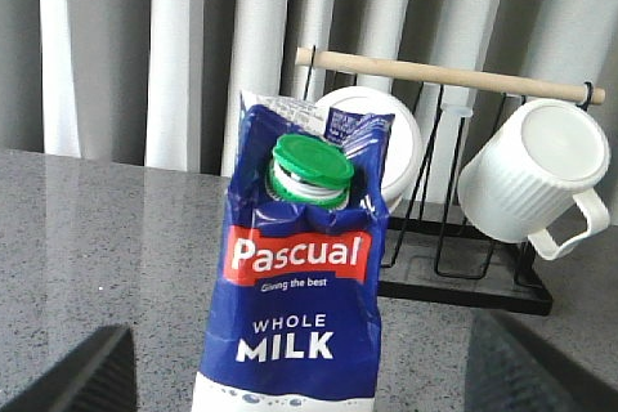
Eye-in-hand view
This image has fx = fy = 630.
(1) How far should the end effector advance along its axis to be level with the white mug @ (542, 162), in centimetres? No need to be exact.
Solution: About 32 centimetres.
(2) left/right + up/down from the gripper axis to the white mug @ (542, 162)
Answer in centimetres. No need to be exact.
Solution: 16 centimetres right / 6 centimetres down.
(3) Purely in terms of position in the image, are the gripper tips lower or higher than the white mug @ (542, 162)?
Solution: Lower.
